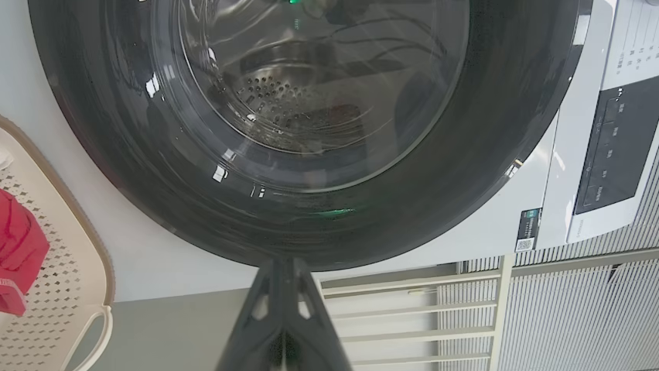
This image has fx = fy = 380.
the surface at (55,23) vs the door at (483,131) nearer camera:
The surface at (55,23).
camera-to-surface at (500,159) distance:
419 mm.
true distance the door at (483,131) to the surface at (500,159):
35 mm.
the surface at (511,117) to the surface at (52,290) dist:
638 mm.
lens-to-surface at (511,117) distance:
406 mm.
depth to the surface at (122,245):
509 mm.
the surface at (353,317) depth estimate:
1757 mm.
